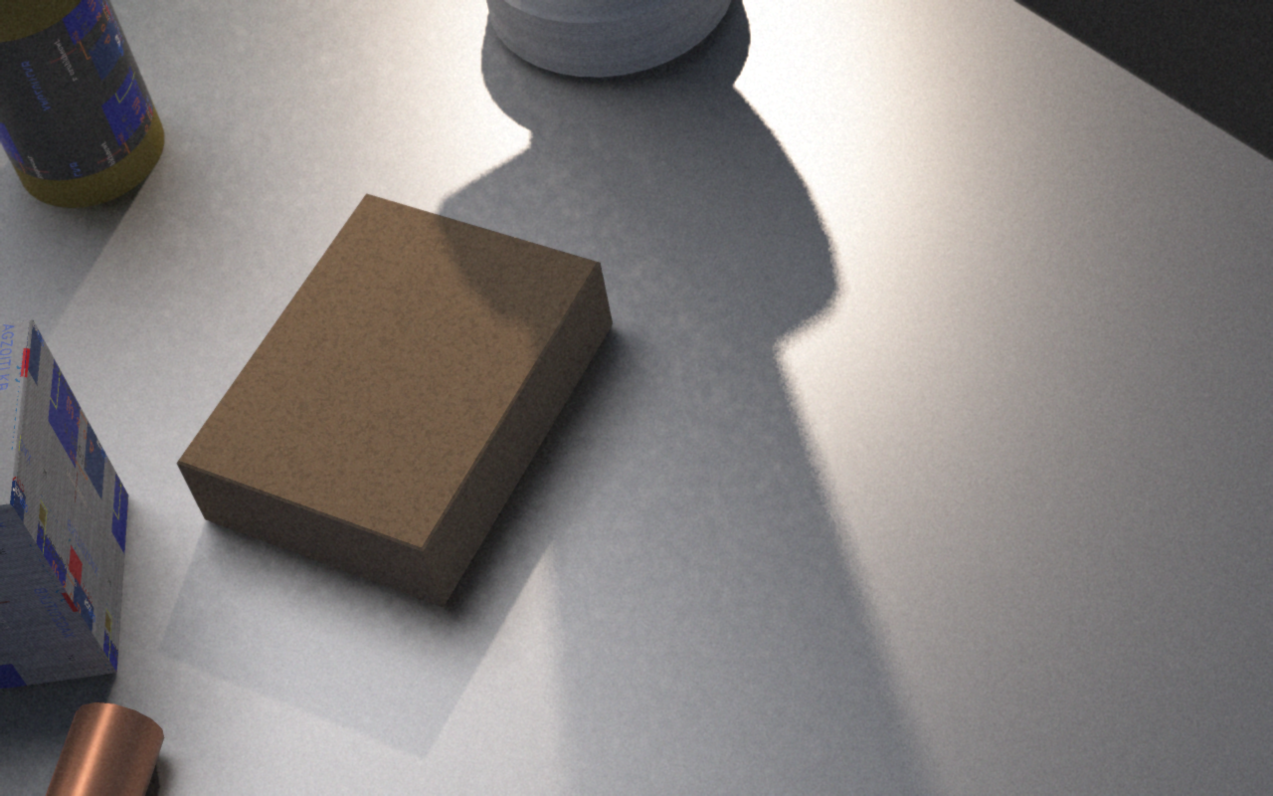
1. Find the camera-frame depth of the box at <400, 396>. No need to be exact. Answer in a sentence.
I'd say 677 mm.
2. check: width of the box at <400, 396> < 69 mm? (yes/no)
no
